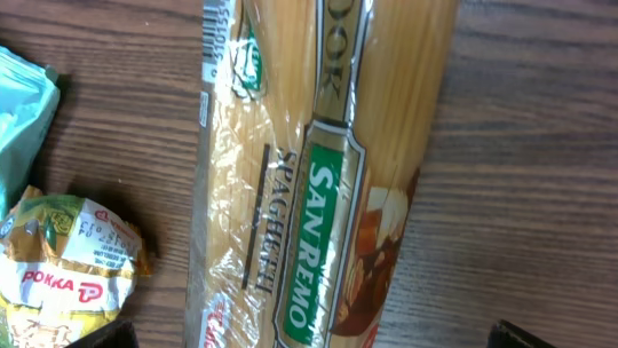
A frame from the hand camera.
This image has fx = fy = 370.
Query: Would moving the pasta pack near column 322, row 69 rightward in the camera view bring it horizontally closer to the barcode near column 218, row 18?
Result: No
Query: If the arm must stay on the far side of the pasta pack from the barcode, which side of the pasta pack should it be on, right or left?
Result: Right
